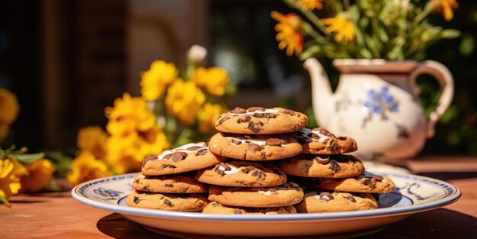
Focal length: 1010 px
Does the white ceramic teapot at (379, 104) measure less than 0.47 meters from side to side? yes
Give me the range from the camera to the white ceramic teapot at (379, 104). Its depth is about 1502 millimeters.
